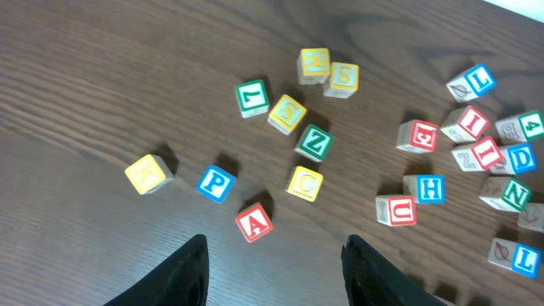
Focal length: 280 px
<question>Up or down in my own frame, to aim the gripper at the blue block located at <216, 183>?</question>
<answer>Down.</answer>
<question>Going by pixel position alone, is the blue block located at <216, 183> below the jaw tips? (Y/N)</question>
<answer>N.</answer>
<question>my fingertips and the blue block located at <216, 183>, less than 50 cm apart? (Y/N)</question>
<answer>Y.</answer>
